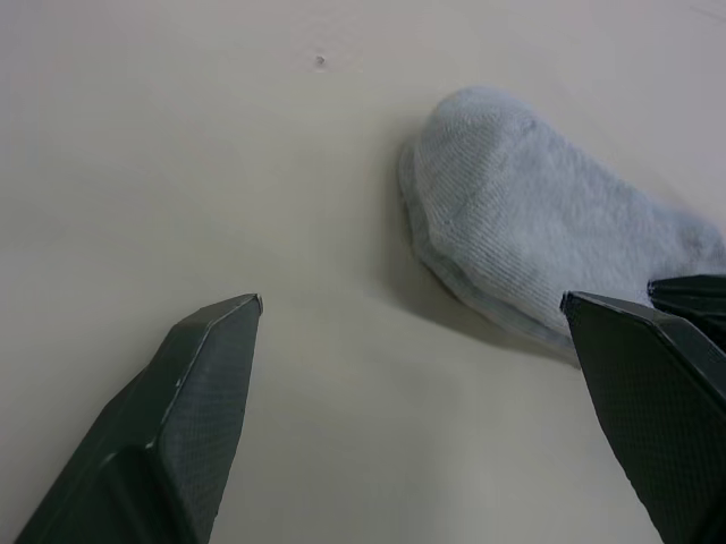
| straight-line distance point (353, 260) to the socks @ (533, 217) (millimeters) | 53 |
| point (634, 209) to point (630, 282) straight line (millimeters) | 27 |
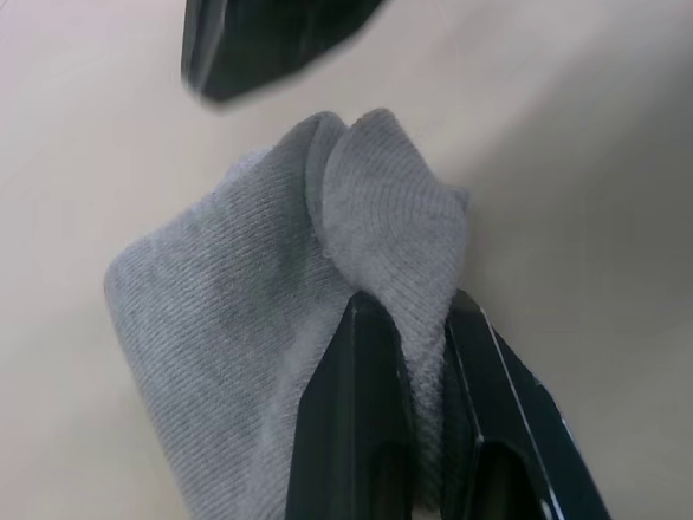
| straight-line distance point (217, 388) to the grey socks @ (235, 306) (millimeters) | 17 |
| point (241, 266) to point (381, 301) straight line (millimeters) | 37 |
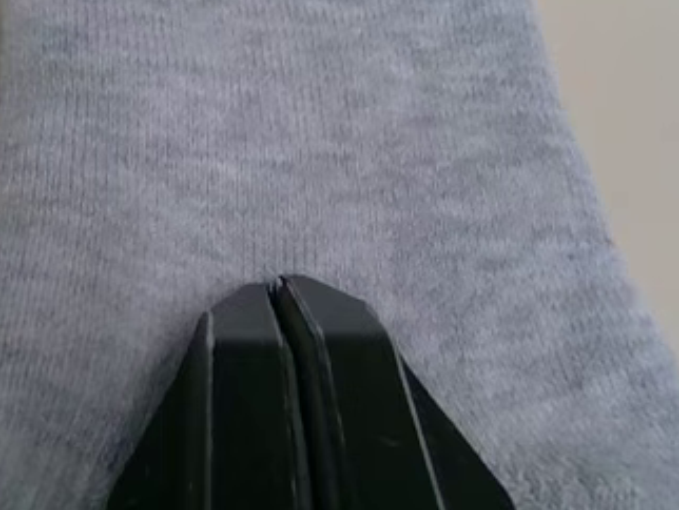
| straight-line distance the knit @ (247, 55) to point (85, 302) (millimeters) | 44 |
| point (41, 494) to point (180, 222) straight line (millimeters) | 37 |
